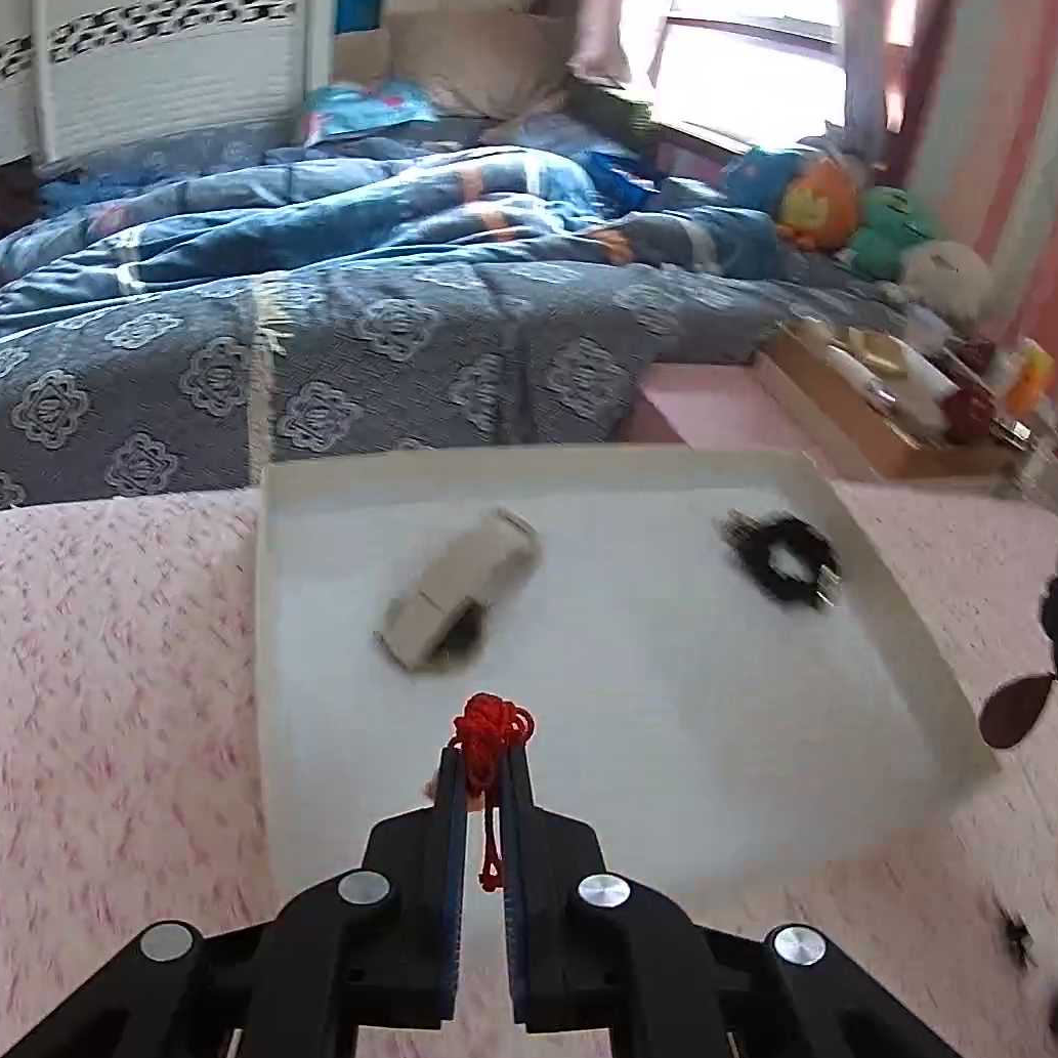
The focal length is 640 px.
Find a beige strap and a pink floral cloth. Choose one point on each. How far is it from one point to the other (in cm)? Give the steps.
Beige strap: pixel (462, 595), depth ≈ 25.6 cm
Pink floral cloth: pixel (52, 718), depth ≈ 23.3 cm
Offset across the image ≈ 19.1 cm
Depth offset = 25.6 − 23.3 = 2.3 cm
Straight-line distance = √(offset across the image² + depth offset²) = √(19.1² + 2.3²) = 19.2 cm
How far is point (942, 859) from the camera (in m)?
0.23
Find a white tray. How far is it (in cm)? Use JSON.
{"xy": [907, 616], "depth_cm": 29.2}
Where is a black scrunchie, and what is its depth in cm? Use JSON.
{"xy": [781, 564], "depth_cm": 33.8}
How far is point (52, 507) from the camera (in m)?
0.31
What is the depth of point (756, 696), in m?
0.28
